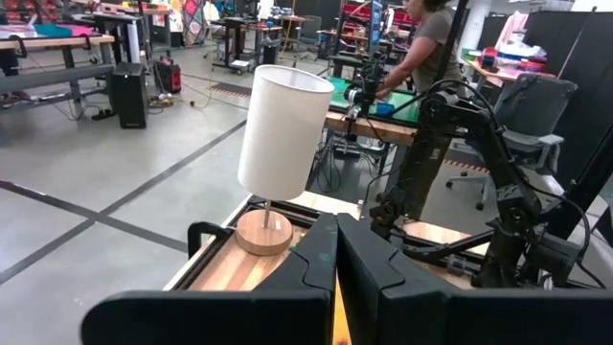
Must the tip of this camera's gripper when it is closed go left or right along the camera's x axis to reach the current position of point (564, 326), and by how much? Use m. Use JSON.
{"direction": "right", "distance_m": 0.020}

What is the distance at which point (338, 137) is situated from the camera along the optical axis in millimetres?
2965

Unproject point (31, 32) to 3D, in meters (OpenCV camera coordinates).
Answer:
(-2.496, -1.286, 2.766)

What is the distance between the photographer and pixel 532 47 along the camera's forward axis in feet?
11.266

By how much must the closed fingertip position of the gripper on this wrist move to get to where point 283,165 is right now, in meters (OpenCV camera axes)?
(-0.061, -0.039, 0.513)

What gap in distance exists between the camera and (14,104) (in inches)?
112.45

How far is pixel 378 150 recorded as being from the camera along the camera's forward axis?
9.846 ft

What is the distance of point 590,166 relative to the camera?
60.1 centimetres

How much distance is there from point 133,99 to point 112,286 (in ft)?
7.652

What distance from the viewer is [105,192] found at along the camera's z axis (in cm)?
233.2

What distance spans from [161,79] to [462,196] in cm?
419.9

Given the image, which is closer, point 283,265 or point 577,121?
point 283,265

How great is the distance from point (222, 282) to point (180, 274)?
0.089m

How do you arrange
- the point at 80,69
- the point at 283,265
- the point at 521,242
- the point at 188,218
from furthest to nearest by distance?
the point at 80,69 → the point at 188,218 → the point at 521,242 → the point at 283,265

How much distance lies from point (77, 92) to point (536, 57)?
5050mm

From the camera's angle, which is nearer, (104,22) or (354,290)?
(354,290)

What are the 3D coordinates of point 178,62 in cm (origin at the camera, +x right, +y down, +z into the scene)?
(-245.6, -212.3, 583.3)

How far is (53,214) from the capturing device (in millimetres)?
2038

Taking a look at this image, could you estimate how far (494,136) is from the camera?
0.581 meters

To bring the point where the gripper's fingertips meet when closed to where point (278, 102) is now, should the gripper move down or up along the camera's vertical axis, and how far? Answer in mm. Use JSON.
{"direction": "up", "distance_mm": 148}

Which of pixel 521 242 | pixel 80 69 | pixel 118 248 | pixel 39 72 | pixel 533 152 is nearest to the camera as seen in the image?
pixel 521 242

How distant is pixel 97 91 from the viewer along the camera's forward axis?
11.778 ft

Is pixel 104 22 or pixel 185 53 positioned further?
pixel 185 53

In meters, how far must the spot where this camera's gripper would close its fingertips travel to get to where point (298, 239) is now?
0.725

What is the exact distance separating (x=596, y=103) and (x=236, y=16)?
17.681 feet

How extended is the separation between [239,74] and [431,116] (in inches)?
234.16

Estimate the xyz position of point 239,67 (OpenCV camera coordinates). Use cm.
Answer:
(-132.1, -207.2, 596.6)
